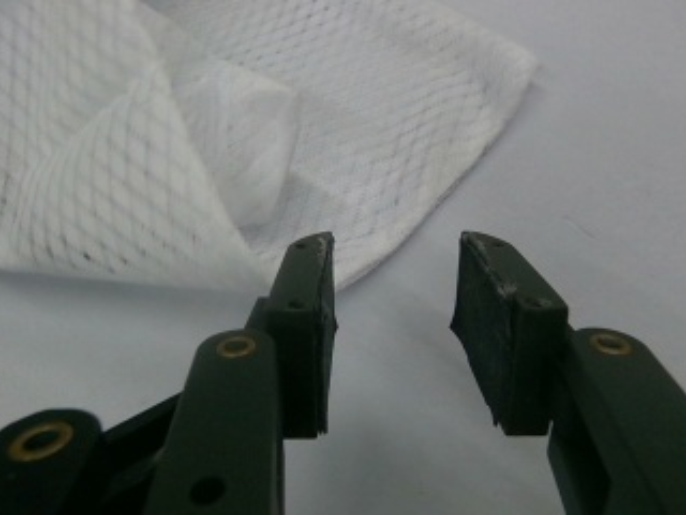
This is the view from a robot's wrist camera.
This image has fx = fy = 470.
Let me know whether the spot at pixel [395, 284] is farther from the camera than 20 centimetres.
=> No
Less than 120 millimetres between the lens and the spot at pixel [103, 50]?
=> No
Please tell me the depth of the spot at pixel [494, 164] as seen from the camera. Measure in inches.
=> 6.0
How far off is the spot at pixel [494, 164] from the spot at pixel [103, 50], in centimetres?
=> 14.1
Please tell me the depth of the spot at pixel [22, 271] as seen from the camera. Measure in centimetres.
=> 16.1
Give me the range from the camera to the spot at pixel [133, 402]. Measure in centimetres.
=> 14.2
